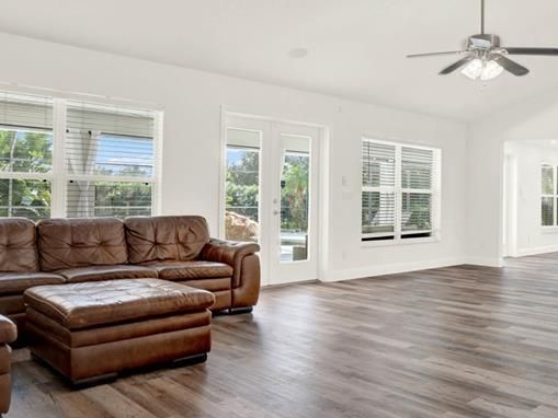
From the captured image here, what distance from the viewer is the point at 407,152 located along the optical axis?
8.42 m

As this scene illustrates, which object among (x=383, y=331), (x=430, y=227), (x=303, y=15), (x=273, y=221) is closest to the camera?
(x=383, y=331)

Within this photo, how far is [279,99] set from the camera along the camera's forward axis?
269 inches

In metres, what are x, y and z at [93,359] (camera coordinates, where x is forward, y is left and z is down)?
(3.30, 1.03, 0.87)

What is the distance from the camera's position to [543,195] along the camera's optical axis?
10.9 metres

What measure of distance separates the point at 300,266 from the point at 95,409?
446 cm

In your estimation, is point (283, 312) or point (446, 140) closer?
point (283, 312)

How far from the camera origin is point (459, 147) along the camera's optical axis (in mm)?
9064

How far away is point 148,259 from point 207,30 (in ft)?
7.31

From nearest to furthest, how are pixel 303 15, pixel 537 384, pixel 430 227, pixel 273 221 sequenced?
pixel 537 384 < pixel 303 15 < pixel 273 221 < pixel 430 227

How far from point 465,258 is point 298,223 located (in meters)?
3.58

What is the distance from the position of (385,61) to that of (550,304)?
3.38m

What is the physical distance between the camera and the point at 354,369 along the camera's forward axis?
134 inches

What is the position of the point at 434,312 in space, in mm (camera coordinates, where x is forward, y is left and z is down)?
(5107, -1527, 1013)

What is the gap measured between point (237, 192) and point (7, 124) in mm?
2382

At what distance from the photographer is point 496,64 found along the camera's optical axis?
4660 millimetres

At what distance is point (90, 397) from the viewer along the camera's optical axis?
3.12 m

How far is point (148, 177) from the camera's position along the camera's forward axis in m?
6.00

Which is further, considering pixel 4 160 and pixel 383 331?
pixel 4 160

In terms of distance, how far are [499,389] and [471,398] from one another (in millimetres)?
247

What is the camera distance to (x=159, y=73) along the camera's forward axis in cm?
598

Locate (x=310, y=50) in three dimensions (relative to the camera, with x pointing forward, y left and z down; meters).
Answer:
(5.97, -0.37, -1.70)
